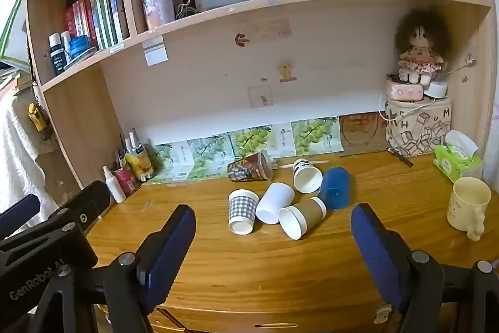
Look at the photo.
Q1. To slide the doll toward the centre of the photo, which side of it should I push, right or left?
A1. Right

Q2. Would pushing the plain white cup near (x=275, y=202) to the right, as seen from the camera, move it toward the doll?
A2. Yes

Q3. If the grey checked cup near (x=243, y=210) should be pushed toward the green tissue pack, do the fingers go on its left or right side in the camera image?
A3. Left

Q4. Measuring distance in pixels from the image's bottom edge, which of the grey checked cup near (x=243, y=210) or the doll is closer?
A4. The grey checked cup

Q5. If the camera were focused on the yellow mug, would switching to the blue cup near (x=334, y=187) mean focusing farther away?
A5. Yes

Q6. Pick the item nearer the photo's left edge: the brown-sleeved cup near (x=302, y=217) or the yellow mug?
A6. The brown-sleeved cup

